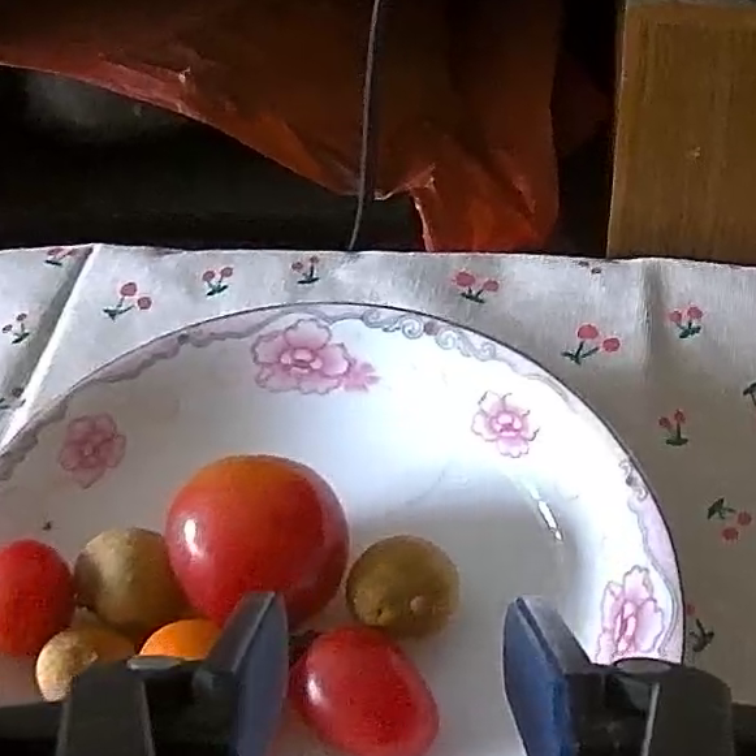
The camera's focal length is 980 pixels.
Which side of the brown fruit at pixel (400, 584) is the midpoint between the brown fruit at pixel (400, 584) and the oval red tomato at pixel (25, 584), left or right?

left

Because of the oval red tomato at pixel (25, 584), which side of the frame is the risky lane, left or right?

left

